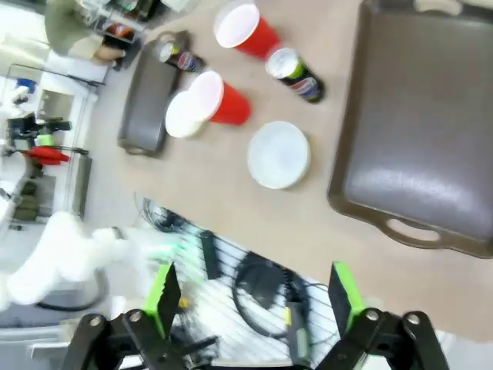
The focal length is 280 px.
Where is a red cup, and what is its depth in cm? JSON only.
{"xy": [242, 30], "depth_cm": 45.3}
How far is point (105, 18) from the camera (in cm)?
221.8
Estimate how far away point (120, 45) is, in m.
2.672
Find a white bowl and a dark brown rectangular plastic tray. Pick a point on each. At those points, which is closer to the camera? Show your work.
White bowl: at (280, 146), depth ≈ 51.5 cm
Dark brown rectangular plastic tray: at (413, 165), depth ≈ 36.1 cm
Depths: 36.1 < 51.5
Closer: dark brown rectangular plastic tray
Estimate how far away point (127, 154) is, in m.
0.908
